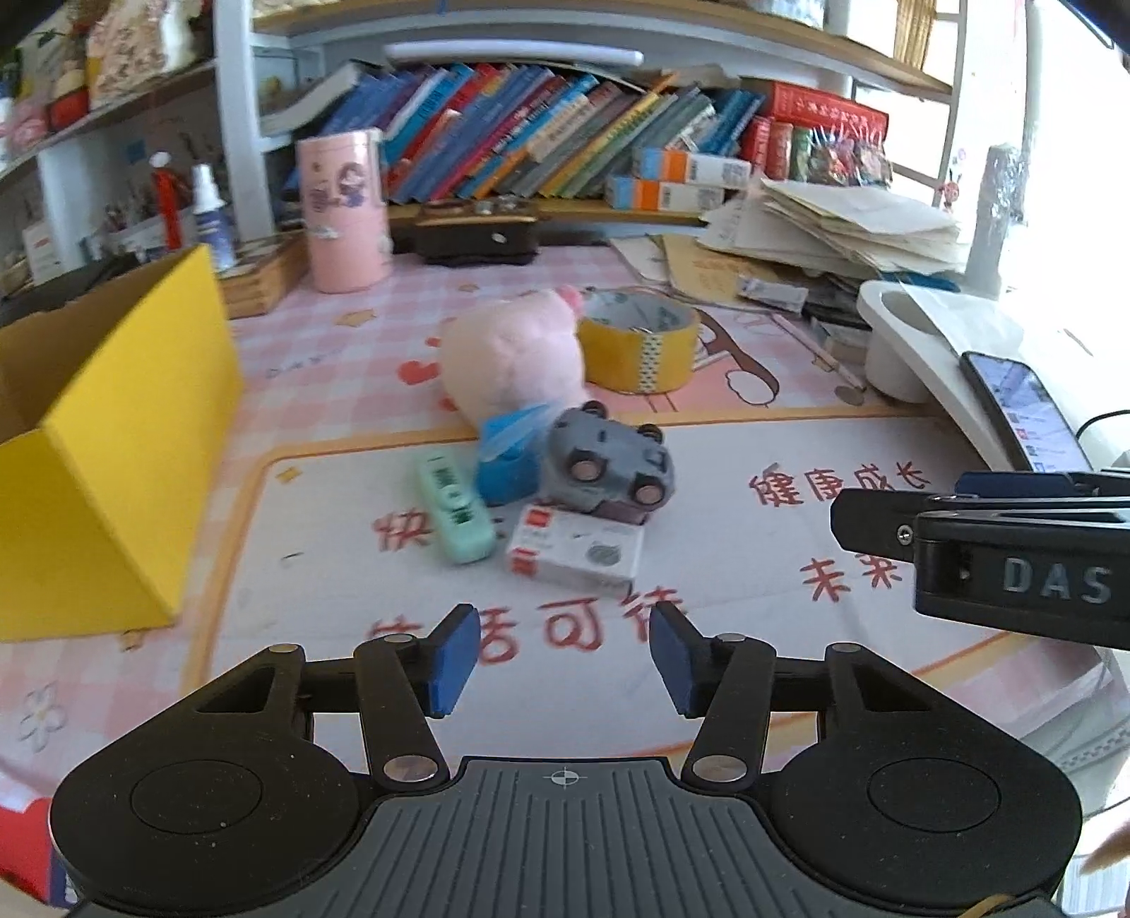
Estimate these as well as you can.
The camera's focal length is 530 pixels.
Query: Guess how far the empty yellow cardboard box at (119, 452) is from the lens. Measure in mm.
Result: 163 millimetres, roughly.
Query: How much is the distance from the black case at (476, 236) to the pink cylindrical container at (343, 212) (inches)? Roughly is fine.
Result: Straight line: 6 inches.
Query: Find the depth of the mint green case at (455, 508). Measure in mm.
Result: The depth is 235 millimetres.
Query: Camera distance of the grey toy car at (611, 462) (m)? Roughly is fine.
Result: It's about 0.22 metres away.
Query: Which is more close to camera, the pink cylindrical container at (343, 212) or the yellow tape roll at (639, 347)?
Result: The yellow tape roll, by the look of it.
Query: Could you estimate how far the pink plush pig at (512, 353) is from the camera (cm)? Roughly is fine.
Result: Close to 25 centimetres.
